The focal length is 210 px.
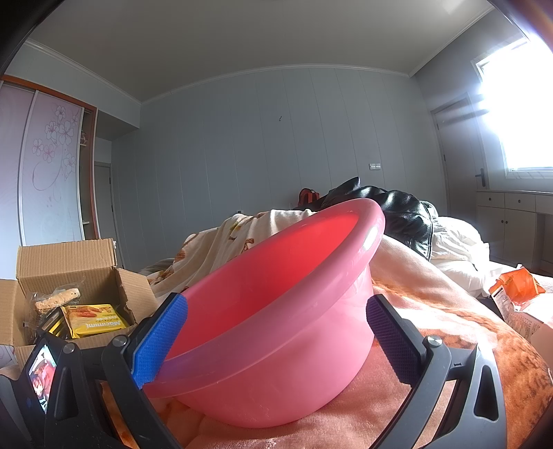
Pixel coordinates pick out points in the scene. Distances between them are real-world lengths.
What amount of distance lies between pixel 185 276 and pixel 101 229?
2926mm

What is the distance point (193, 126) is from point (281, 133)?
49.89 inches

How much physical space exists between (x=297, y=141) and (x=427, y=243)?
2487 millimetres

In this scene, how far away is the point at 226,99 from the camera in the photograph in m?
2.52

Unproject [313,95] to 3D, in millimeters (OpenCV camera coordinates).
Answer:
(536, -1975, 2488)

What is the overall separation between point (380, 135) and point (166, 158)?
310.3cm

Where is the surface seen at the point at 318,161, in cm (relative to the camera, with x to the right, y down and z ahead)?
(57.4, -98.4, 264.1)

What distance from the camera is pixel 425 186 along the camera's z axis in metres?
2.62

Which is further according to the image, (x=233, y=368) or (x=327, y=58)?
(x=327, y=58)

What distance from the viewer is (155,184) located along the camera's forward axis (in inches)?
106.91

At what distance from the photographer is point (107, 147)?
2503 millimetres

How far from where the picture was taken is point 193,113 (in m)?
2.55

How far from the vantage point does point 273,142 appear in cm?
261.4

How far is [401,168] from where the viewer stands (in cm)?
260.3

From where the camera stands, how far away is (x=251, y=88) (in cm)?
248.7

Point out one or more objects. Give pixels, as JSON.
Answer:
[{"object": "yellow packet", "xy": [99, 321]}, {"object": "cardboard box", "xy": [66, 259]}, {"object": "pink basin", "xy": [273, 311]}]

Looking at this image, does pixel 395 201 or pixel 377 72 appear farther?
pixel 377 72

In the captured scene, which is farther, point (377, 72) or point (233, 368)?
point (377, 72)
